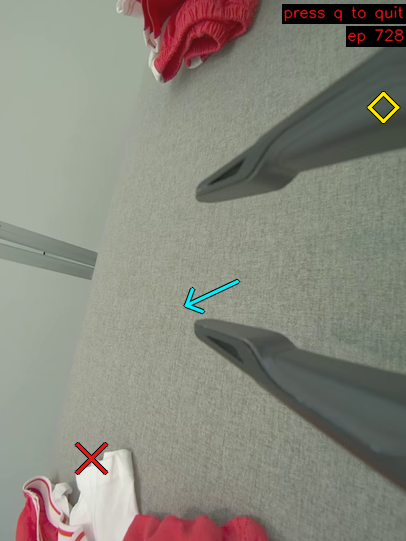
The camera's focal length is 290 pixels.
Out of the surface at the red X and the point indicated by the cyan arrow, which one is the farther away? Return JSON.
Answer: {"estimate": "surface at the red X"}
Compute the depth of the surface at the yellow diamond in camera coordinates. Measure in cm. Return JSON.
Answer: {"estimate_cm": 5.4}
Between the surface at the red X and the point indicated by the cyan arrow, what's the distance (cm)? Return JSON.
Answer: {"estimate_cm": 19.3}
